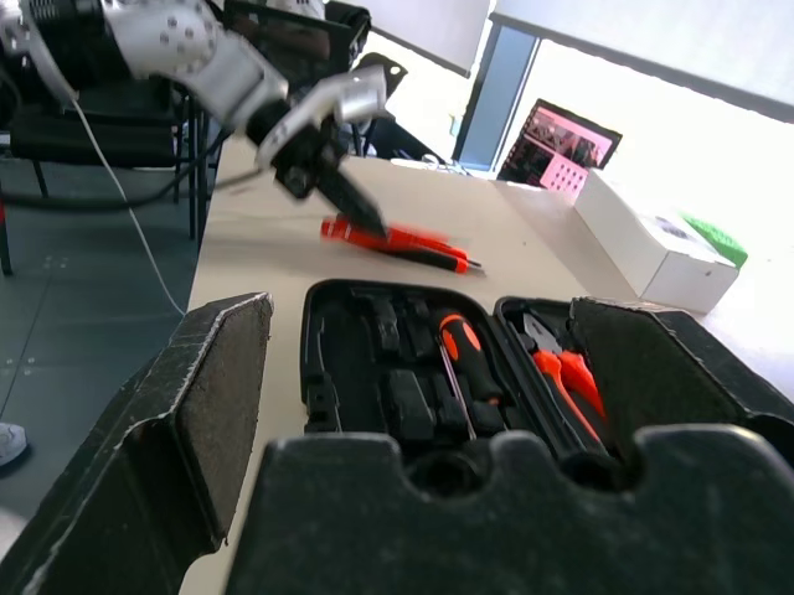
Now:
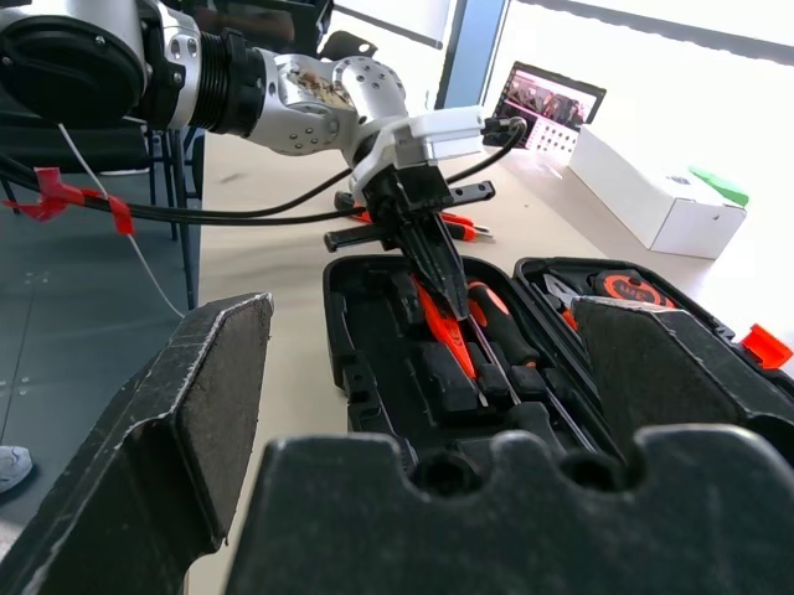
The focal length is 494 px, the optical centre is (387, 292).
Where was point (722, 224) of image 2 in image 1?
[714, 281]
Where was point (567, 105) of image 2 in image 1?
[583, 146]
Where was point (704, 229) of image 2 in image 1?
[695, 284]
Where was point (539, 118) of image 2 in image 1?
[555, 156]
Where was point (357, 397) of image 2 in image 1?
[317, 416]
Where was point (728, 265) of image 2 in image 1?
[718, 321]
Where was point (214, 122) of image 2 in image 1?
moved
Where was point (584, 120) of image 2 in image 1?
[598, 163]
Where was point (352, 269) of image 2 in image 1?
[336, 292]
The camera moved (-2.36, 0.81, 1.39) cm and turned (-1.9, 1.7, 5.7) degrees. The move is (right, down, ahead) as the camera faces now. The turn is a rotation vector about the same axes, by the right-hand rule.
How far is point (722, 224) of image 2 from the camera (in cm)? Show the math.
In image 1: (714, 281)
Lens distortion: small
Without the rotation = (714, 281) rotated by (1.9, -1.7, -5.7) degrees = (691, 234)
Parallax in x = 691 - 722 = -31 px
Pixels from centre = 691 - 387 = 304 px
Depth = (focal length * move right - pixels from centre * move ahead) / parallax = (494 * (-2.36) - 304 * 1.39) / (-31) = (-1165.84 - 422.56) / (-31) = -1588.4 / (-31) = 51.2 cm
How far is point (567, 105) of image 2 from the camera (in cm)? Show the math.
In image 1: (583, 146)
Lens distortion: small
Without the rotation = (583, 146) rotated by (1.9, -1.7, -5.7) degrees = (552, 112)
Parallax in x = 552 - 567 = -15 px
Pixels from centre = 552 - 387 = 165 px
Depth = (focal length * move right - pixels from centre * move ahead) / parallax = (494 * (-2.36) - 165 * 1.39) / (-15) = (-1165.84 - 229.35) / (-15) = -1395.19 / (-15) = 93.0 cm
